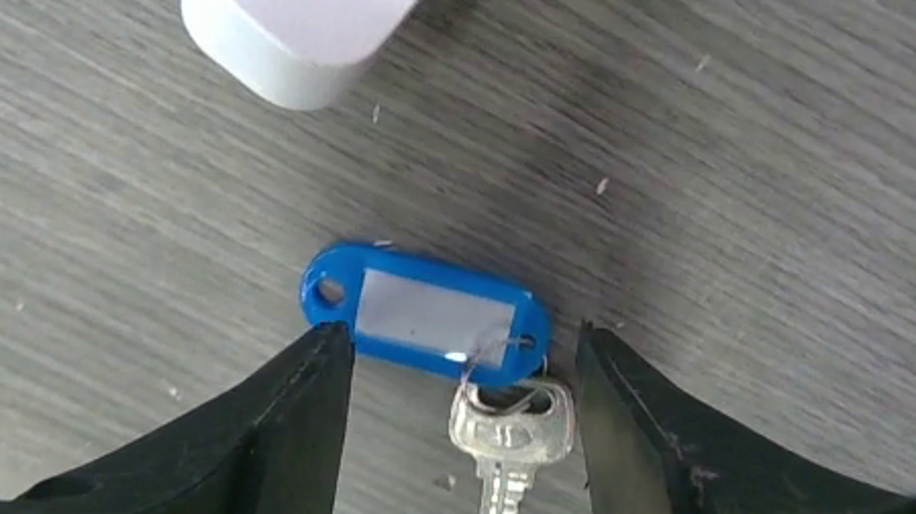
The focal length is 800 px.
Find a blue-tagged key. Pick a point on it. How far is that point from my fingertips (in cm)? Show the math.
Where the fingertips would meet: pixel (460, 344), depth ≈ 14.9 cm
Blue-tagged key: pixel (417, 311), depth ≈ 15.6 cm
Ahead = object depth − fingertip depth = 15.6 − 14.9 = 0.7 cm
Right of the fingertips ≈ -0.9 cm
Down from the fingertips ≈ -0.6 cm
Straight-line distance = √(ahead² + right² + down²) = √(0.7² + (-0.9)² + (-0.6)²) = 1.3 cm
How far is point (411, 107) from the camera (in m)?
0.144
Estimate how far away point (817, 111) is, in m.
0.139
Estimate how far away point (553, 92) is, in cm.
14.1
